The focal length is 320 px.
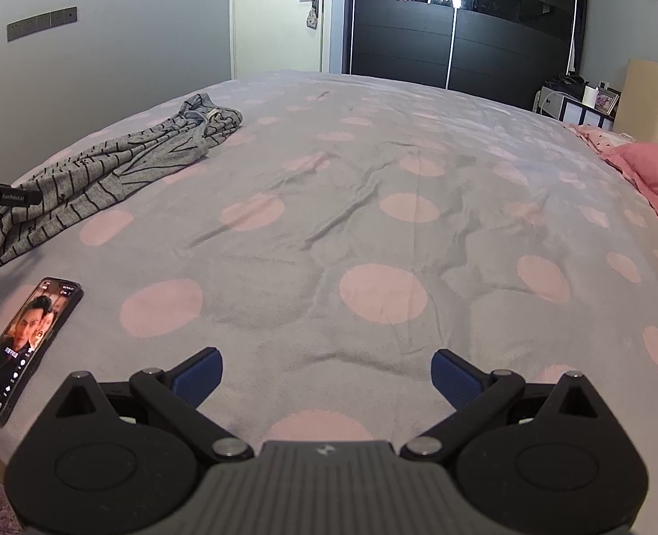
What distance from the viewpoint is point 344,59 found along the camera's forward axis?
2.098 metres

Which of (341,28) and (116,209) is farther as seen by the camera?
(341,28)

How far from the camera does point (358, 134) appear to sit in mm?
587

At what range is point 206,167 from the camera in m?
0.448

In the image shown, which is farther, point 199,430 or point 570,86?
point 570,86

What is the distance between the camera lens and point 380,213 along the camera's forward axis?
36.2cm

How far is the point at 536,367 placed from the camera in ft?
0.683

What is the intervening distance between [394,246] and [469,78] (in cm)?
224.8

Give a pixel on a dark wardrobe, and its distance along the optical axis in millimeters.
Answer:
(461, 32), 1722 millimeters

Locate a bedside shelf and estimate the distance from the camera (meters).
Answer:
(572, 103), 1.210 meters

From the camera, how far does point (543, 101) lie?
4.946 ft

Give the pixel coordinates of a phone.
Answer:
(29,341)

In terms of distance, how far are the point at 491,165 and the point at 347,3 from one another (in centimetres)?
215.1

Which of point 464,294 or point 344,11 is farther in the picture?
point 344,11

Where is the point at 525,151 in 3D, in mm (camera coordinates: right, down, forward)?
(455, -270, 639)

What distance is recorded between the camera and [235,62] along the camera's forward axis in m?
2.272

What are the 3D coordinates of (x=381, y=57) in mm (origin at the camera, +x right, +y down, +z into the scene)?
(373, -1512, 2027)

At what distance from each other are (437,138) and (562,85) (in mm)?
1748

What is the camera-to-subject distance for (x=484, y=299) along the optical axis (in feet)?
0.868

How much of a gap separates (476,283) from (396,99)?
0.869 m

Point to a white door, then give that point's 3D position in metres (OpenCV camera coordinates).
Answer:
[276,24], at (-0.395, -1.838, 1.994)
